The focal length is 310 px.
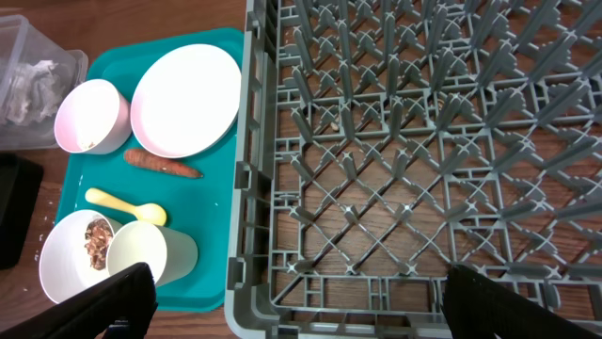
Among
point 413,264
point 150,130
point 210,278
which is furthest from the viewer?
point 150,130

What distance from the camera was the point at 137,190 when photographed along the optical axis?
451mm

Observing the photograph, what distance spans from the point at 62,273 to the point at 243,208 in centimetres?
30.3

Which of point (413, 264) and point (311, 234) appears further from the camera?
point (311, 234)

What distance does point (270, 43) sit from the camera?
0.411 meters

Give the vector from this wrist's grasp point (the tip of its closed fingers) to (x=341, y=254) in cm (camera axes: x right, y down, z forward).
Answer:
(4.9, 6.3, 24.9)

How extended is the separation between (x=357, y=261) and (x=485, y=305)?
273 mm

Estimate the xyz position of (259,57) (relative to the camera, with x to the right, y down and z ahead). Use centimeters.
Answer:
(-4.8, -13.4, 37.2)

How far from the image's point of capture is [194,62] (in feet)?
1.587

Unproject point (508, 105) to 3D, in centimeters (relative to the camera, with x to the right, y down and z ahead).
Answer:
(20.1, -5.9, 29.0)

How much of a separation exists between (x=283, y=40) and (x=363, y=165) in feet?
0.729

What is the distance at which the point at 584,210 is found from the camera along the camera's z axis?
263 millimetres

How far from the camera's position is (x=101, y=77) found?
21.08 inches

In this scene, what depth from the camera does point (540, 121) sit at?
0.327 m

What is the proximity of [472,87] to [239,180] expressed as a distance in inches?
11.53

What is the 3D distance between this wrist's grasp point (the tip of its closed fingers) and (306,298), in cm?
27.0

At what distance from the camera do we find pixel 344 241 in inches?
14.03

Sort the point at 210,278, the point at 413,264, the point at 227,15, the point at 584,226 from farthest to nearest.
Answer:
the point at 227,15 → the point at 210,278 → the point at 584,226 → the point at 413,264

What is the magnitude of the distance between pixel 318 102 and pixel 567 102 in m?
0.258

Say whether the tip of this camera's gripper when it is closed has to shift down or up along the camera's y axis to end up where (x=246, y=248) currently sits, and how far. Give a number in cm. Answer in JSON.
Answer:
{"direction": "down", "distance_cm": 4.7}

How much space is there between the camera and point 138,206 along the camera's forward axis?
16.89 inches

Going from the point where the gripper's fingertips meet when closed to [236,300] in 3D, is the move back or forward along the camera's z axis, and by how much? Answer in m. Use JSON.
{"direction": "forward", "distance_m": 0.185}

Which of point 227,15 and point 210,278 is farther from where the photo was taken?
point 227,15

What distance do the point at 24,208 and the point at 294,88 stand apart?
0.470 meters

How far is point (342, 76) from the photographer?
13.56 inches

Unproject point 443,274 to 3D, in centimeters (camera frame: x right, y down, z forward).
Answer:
(15.4, 11.3, 32.1)

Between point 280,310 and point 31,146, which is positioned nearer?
point 280,310
